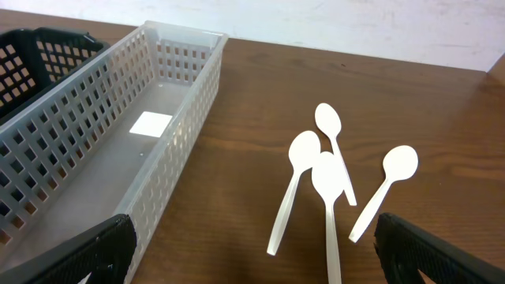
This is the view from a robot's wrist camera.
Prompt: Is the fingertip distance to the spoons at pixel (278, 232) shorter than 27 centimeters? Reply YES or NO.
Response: YES

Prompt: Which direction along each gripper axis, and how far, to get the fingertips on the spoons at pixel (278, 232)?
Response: right 2.6 centimeters / down 11.2 centimeters / forward 11.7 centimeters

